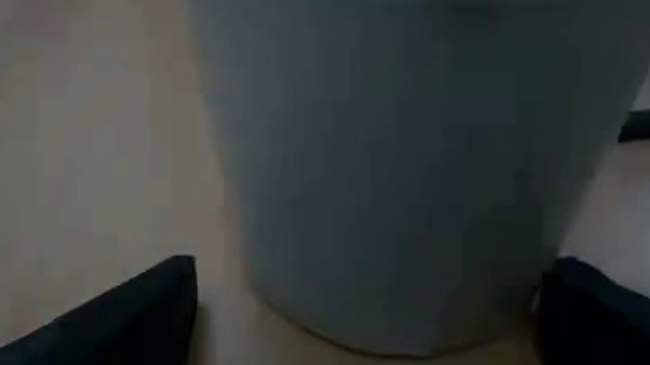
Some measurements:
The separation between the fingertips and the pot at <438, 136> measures 5 centimeters.
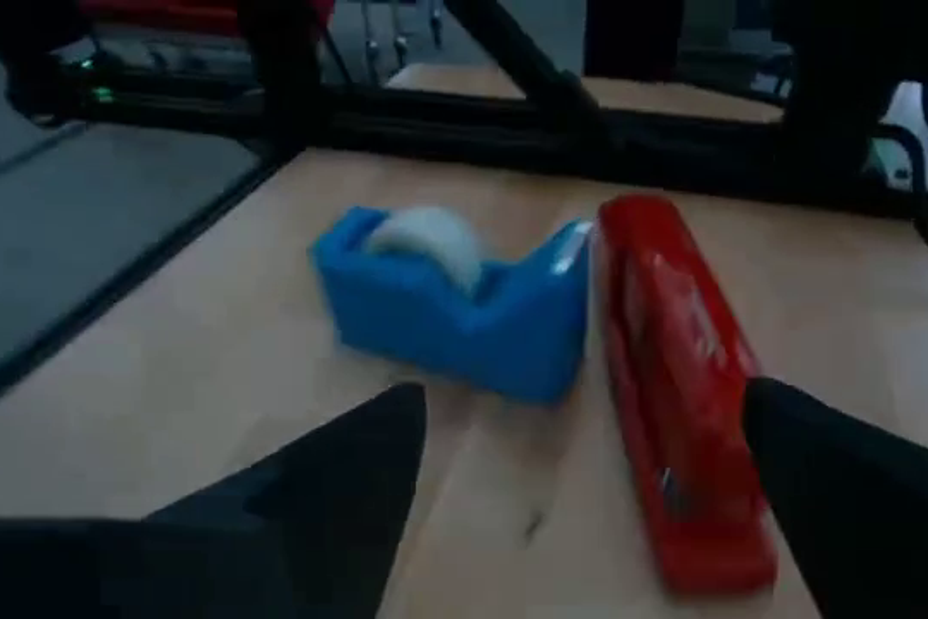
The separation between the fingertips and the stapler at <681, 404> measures 7 centimeters.
